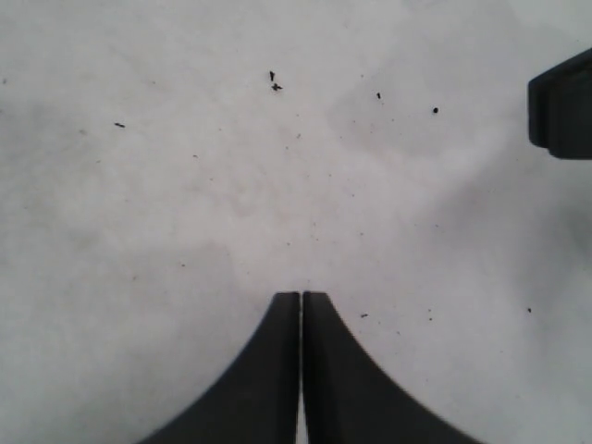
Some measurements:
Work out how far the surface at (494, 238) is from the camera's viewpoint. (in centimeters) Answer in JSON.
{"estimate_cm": 24.6}

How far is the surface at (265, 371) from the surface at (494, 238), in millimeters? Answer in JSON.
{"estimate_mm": 201}

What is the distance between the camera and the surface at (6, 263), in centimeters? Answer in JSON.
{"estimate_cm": 14.3}

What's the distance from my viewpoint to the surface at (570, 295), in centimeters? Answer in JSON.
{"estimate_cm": 25.7}

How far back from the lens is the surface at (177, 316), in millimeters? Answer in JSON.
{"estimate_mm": 160}

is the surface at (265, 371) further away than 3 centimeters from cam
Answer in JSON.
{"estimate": true}

